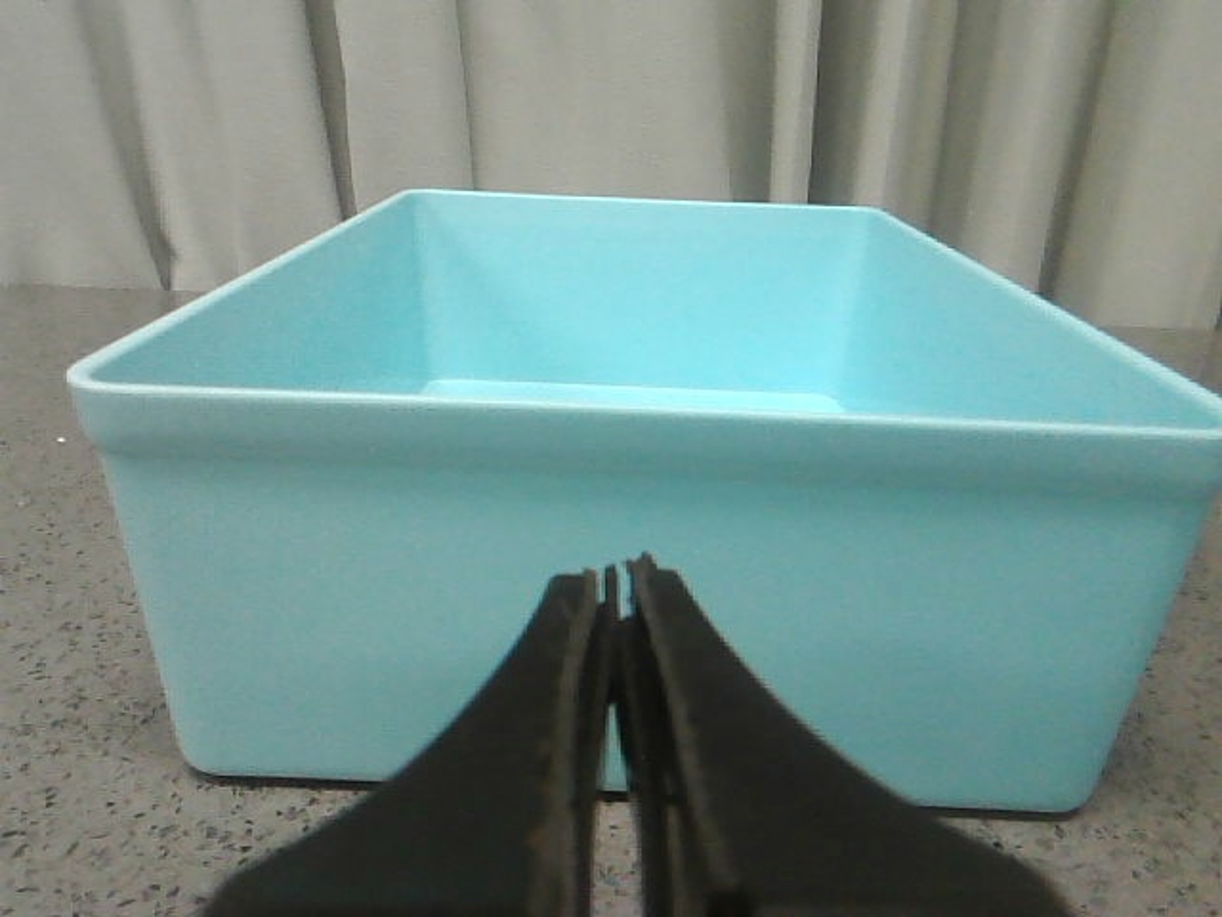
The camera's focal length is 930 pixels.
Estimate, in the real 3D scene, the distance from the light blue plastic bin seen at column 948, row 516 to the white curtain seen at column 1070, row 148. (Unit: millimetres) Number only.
587
